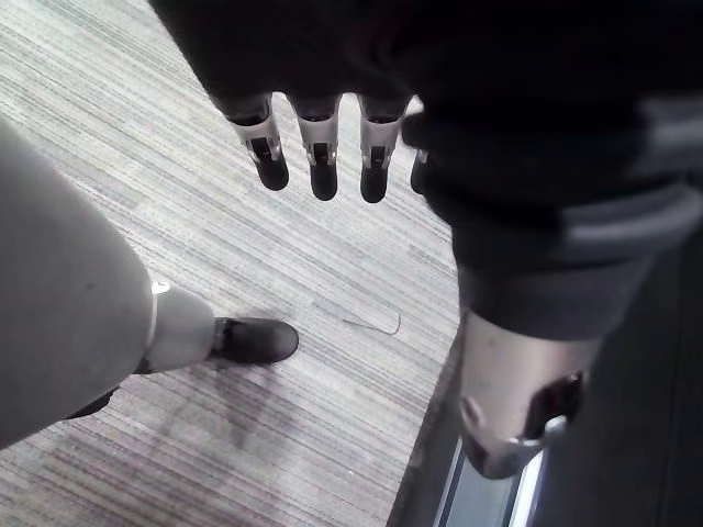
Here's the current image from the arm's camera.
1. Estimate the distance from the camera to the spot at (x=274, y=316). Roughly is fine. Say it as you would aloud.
Fifty-four centimetres
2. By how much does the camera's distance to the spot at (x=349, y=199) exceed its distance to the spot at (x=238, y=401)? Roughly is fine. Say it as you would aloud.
Fifteen centimetres
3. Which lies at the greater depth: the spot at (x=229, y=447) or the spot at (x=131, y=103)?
The spot at (x=131, y=103)
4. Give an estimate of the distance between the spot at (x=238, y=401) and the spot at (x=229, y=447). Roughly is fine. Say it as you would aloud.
Six centimetres
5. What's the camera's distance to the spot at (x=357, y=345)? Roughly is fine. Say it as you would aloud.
Fifty-six centimetres
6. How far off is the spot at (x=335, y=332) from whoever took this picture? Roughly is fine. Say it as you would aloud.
Fifty-six centimetres
